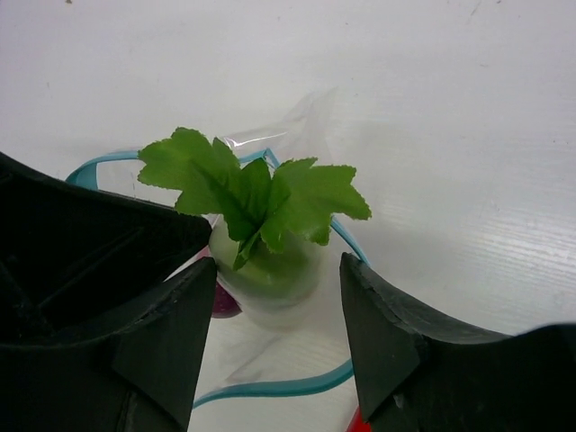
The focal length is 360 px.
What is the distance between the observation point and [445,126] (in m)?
0.269

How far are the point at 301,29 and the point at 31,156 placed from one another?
0.370 m

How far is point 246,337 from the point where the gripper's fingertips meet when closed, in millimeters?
185

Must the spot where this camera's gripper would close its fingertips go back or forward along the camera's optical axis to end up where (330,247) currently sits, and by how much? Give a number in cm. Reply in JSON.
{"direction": "forward", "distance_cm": 14.3}

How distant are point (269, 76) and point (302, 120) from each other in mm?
57

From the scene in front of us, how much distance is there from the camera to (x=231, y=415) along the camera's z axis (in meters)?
0.306

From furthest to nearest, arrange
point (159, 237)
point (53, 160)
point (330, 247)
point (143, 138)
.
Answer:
point (53, 160) > point (143, 138) > point (330, 247) > point (159, 237)

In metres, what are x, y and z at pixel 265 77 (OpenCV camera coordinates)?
(-0.023, -0.131, 0.331)

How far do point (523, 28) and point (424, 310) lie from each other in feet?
0.886

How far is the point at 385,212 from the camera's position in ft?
0.916

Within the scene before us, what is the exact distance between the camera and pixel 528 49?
0.832ft

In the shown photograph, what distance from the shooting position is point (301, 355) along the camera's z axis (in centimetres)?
29.1

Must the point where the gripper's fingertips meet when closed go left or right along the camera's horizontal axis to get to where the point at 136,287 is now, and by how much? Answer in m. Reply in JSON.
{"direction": "left", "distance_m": 0.057}

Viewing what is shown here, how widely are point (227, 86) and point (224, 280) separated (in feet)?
0.808

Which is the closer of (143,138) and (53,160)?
(143,138)

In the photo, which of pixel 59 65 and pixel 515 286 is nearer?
pixel 515 286

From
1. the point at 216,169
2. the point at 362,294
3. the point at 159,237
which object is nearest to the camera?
the point at 362,294

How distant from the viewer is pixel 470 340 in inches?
2.45

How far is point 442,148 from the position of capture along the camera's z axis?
26.9 cm

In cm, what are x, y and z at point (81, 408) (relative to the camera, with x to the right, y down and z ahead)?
(-3.5, 3.2, 5.8)

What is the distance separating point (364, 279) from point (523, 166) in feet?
0.667

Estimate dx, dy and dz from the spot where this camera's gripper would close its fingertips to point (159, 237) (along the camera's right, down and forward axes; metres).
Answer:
(-0.050, -0.011, 0.001)

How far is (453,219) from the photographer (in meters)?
0.261

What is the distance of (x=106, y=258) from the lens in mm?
132

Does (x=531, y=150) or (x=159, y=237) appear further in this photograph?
(x=531, y=150)

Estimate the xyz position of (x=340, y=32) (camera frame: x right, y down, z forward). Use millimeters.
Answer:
(44, -162, 308)

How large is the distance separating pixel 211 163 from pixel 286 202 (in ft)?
0.098
